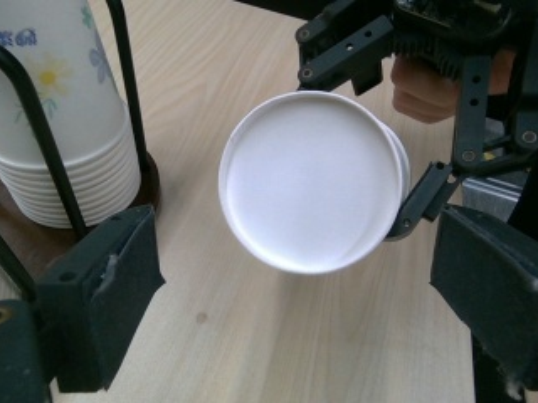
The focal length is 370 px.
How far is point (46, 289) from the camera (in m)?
0.06
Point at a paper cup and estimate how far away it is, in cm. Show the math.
Position in the image: (313, 172)
Edges: (228, 141), (391, 222)
Apparent size = √((391 - 228)² + (222 - 141)²) = 182 px
Actual size ≈ 5.3 cm
Depth = focal length × actual size / apparent size = 370 × 5.3 / 182 = 10.8 cm
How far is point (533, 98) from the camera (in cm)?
14.1
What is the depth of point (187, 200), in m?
0.25
